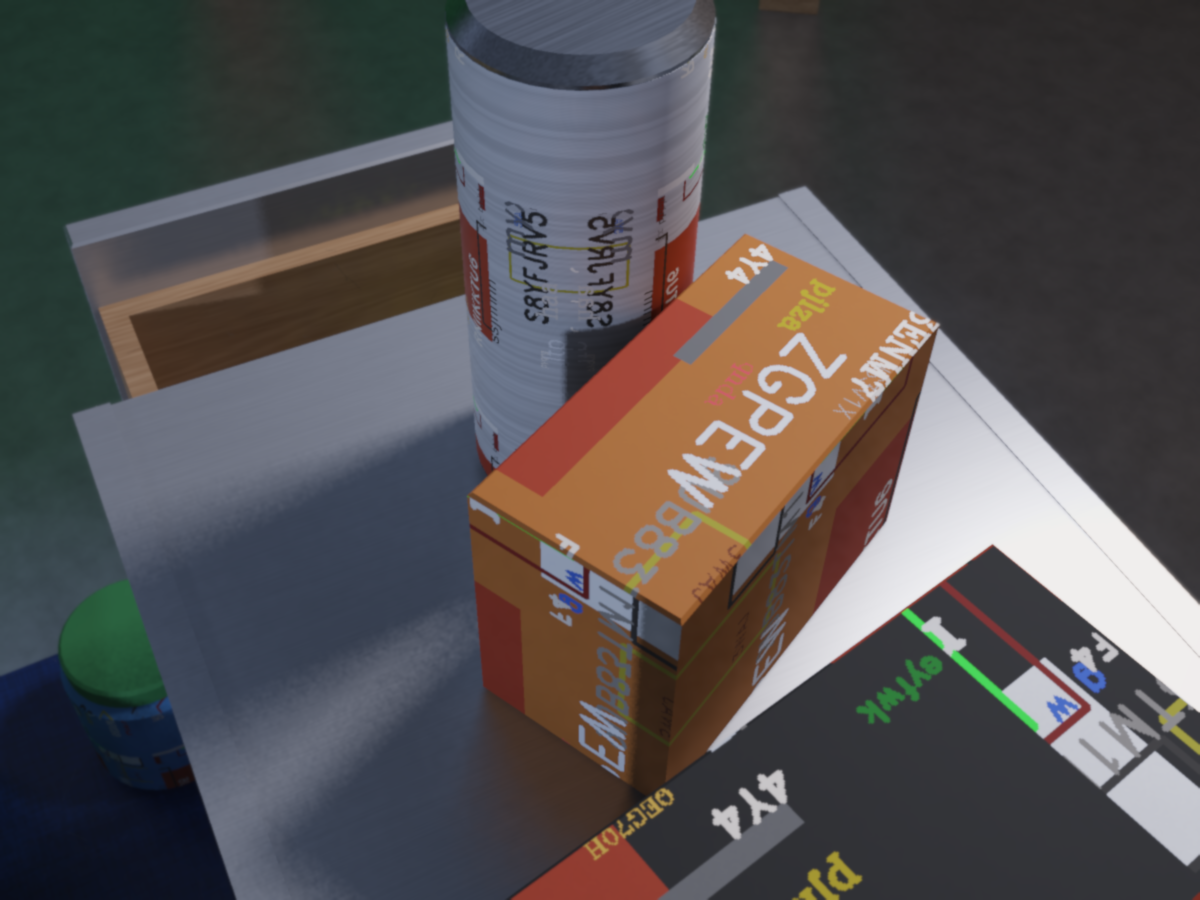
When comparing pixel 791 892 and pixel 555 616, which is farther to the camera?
pixel 555 616

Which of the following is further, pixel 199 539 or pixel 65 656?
pixel 65 656

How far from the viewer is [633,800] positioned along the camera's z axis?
0.307 m

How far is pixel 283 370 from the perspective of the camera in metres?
0.392

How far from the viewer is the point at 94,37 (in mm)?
2989

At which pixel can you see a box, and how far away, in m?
[693, 508], 0.271 m

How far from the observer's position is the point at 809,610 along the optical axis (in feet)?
1.093

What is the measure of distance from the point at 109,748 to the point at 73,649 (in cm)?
6.4

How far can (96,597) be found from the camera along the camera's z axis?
0.791 metres

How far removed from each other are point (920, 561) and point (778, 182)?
2421 millimetres

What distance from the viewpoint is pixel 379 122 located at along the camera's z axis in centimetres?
280.5

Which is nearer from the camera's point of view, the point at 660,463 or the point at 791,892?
the point at 791,892

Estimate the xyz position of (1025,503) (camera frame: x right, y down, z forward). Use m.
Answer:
(0.110, 0.014, 0.364)

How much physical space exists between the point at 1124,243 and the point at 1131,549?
2.422m

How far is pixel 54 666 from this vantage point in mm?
881

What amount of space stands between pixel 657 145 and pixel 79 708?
1.998 ft

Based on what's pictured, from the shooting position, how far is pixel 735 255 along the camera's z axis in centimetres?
32.1

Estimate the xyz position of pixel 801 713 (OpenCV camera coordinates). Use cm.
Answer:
(3.3, 4.3, 23.3)
